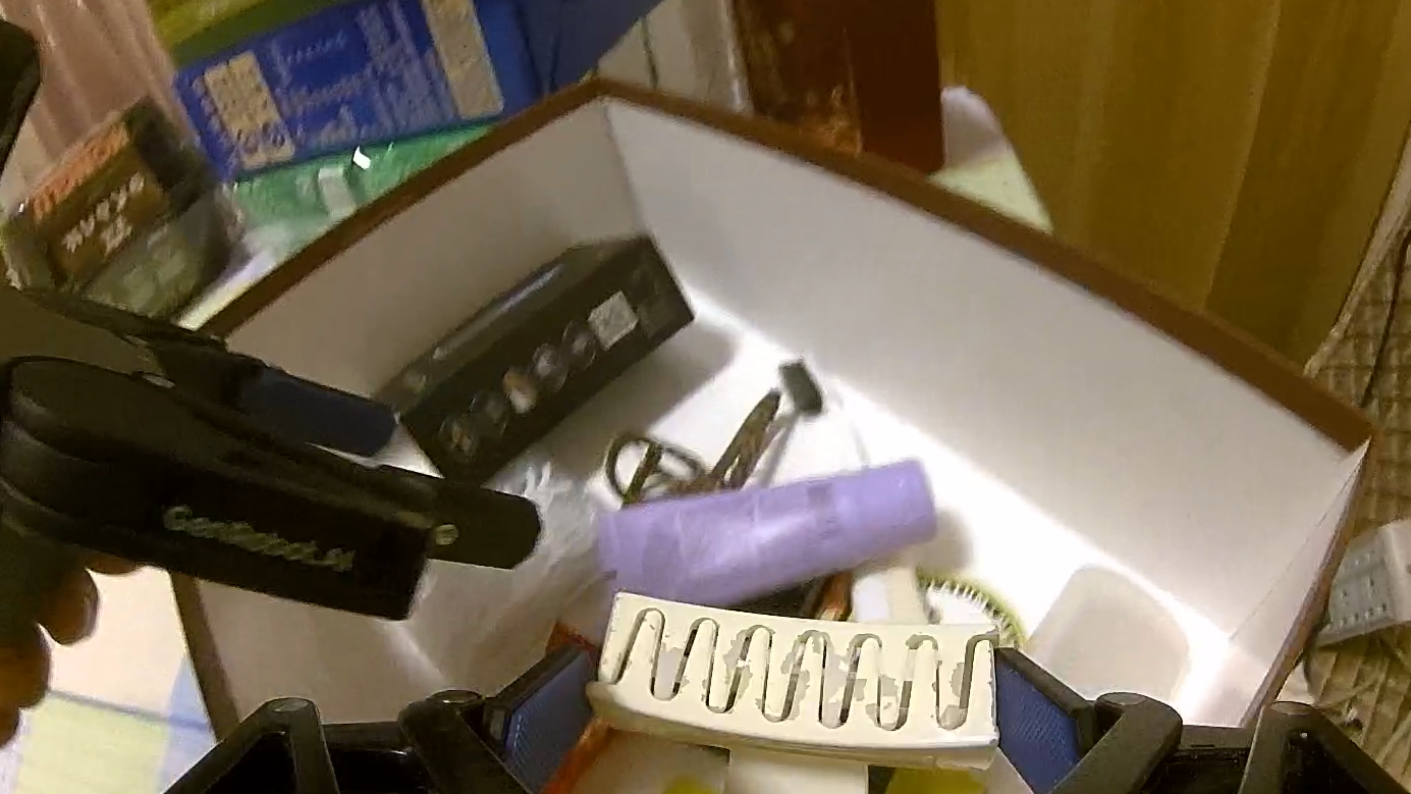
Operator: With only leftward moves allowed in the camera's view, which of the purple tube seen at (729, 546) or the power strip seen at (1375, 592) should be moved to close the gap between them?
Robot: The power strip
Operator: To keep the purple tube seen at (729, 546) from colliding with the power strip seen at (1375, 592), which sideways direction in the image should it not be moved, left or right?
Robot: Right
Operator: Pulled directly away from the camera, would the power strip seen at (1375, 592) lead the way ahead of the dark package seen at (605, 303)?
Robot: Yes
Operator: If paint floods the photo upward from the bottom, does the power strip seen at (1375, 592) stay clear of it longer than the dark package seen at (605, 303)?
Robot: No
